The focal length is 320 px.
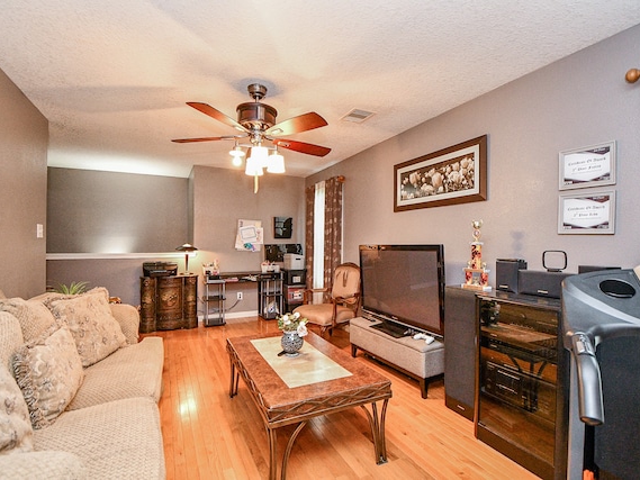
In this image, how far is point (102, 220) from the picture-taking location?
5577 mm

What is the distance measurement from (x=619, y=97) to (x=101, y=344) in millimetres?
3783

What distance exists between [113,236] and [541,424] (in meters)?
6.36

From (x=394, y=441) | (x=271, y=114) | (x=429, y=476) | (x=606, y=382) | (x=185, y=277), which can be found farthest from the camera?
(x=185, y=277)

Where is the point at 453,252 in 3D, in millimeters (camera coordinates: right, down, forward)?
(1246, 115, 2955)

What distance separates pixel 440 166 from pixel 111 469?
3.14 m

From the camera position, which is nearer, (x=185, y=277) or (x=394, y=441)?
(x=394, y=441)

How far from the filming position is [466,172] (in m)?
2.81

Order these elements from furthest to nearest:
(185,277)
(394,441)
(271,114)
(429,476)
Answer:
1. (185,277)
2. (271,114)
3. (394,441)
4. (429,476)

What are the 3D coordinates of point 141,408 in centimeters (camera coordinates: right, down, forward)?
(-95, 90, 169)

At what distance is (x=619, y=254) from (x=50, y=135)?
540 centimetres

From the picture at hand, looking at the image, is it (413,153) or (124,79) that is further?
(413,153)

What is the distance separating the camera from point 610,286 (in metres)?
1.07

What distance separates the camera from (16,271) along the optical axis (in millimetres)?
2534

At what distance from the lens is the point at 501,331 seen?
6.91ft

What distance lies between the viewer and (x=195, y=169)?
5.16 m

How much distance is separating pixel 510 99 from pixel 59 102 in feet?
12.5

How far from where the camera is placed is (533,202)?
2309 mm

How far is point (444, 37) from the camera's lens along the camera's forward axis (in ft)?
6.23

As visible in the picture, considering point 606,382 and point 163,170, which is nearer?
point 606,382

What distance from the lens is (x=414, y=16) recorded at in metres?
1.72

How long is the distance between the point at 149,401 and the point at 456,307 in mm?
2177

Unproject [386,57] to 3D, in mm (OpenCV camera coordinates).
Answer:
(442, -1213, 2114)
